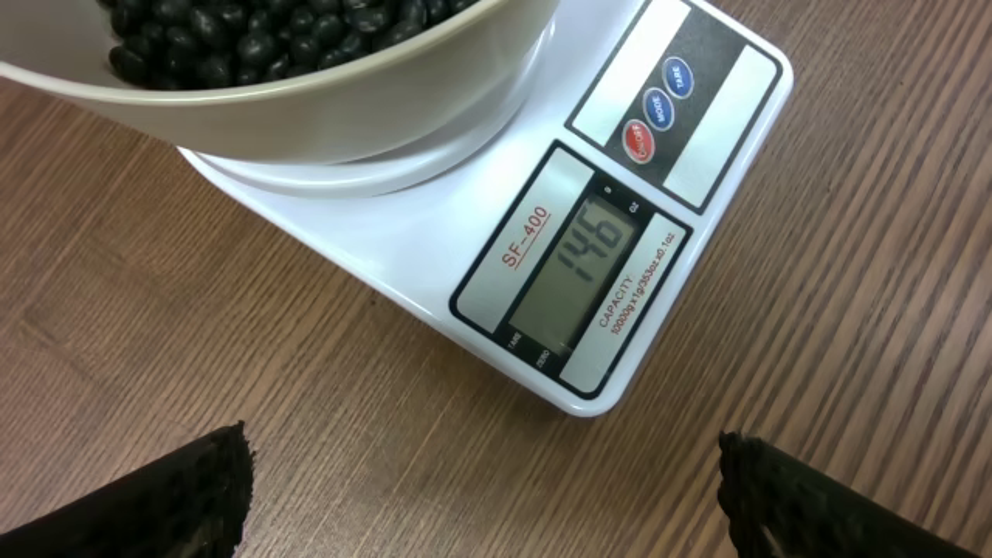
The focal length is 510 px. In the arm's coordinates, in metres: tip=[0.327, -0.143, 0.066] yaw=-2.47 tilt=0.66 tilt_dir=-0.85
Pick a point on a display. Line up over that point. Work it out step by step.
Display: pixel (597, 237)
Going straight down, the gripper lands at: (504, 426)
Gap right in the picture: about 0.031 m
Gap up in the picture: about 0.061 m
Picture right, in the arm's axes = (cos(yaw), sin(yaw)) = (cos(-2.47), sin(-2.47)) = (-0.783, -0.622)
Picture up, in the arm's axes = (-sin(yaw), cos(yaw)) = (0.622, -0.783)
Move = gap right * picture right + gap up * picture up = 0.031 * (-0.783, -0.622) + 0.061 * (0.622, -0.783) = (0.014, -0.067) m
Target = tip + move = (0.327, -0.143) + (0.014, -0.067) = (0.341, -0.210) m
Distance to move = sqrt(0.014^2 + (-0.067)^2) = 0.068 m
Already lined up (within 0.02 m)? 0.068 >= 0.02, so no
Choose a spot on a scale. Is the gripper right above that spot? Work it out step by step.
Scale: pixel (538, 242)
Going straight down, the gripper lands at: (504, 426)
Gap right in the picture: about 0.011 m
Gap up in the picture: about 0.059 m
Picture right, in the arm's axes = (cos(yaw), sin(yaw)) = (cos(-2.47), sin(-2.47)) = (-0.783, -0.622)
Picture up, in the arm's axes = (-sin(yaw), cos(yaw)) = (0.622, -0.783)
Move = gap right * picture right + gap up * picture up = 0.011 * (-0.783, -0.622) + 0.059 * (0.622, -0.783) = (0.028, -0.053) m
Target = tip + move = (0.327, -0.143) + (0.028, -0.053) = (0.355, -0.196) m
Distance to move = sqrt(0.028^2 + (-0.053)^2) = 0.060 m
Lined up (within 0.02 m)? 0.060 >= 0.02, so no
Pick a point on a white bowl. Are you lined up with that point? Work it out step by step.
White bowl: pixel (338, 115)
Going straight down, the gripper lands at: (504, 426)
Gap right in the picture: about -0.029 m
Gap up in the picture: about 0.064 m
Picture right, in the arm's axes = (cos(yaw), sin(yaw)) = (cos(-2.47), sin(-2.47)) = (-0.783, -0.622)
Picture up, in the arm's axes = (-sin(yaw), cos(yaw)) = (0.622, -0.783)
Move = gap right * picture right + gap up * picture up = -0.029 * (-0.783, -0.622) + 0.064 * (0.622, -0.783) = (0.063, -0.032) m
Target = tip + move = (0.327, -0.143) + (0.063, -0.032) = (0.390, -0.175) m
Distance to move = sqrt(0.063^2 + (-0.032)^2) = 0.071 m
Lined up (within 0.02 m)? 0.071 >= 0.02, so no
